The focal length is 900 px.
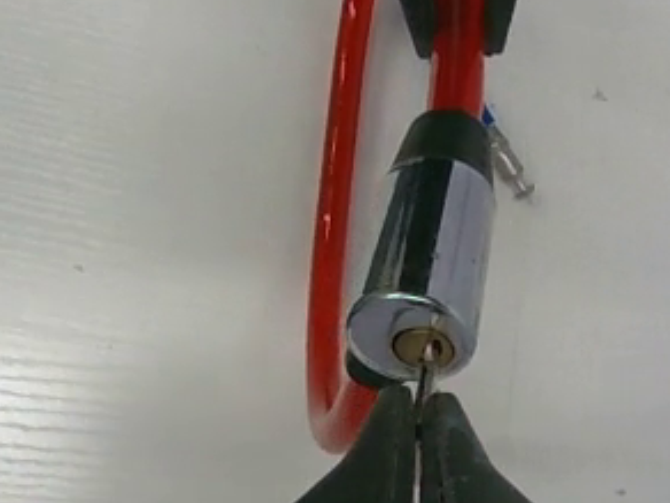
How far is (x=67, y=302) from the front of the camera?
0.328m

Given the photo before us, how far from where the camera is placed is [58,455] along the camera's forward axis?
1.042 ft

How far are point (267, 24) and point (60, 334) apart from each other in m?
0.143

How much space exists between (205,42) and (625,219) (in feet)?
0.623

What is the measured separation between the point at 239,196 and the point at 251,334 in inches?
2.07

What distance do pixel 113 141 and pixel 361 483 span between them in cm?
26.4

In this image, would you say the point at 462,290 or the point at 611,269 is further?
the point at 611,269

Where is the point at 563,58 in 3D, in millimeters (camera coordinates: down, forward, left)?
(-85, 392, -100)

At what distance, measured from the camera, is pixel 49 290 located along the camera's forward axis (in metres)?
0.328

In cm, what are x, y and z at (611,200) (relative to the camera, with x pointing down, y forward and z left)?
(-2.2, 38.4, -12.1)

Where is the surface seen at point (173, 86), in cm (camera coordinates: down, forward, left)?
(-6.2, 35.1, 6.0)

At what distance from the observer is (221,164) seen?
0.349 meters

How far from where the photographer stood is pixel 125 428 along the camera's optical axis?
1.062 ft

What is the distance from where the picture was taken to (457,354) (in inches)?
6.41

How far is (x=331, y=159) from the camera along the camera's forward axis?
1.168 feet

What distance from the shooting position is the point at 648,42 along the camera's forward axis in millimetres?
404

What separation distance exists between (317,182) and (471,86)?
0.494 ft

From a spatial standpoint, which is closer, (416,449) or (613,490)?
(416,449)

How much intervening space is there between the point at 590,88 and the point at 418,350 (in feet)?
0.868

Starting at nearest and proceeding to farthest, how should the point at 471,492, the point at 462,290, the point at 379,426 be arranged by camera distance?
the point at 471,492 → the point at 379,426 → the point at 462,290

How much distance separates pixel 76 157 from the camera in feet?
1.110

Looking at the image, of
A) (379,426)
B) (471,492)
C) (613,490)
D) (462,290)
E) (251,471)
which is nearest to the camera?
(471,492)

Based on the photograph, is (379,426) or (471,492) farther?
(379,426)
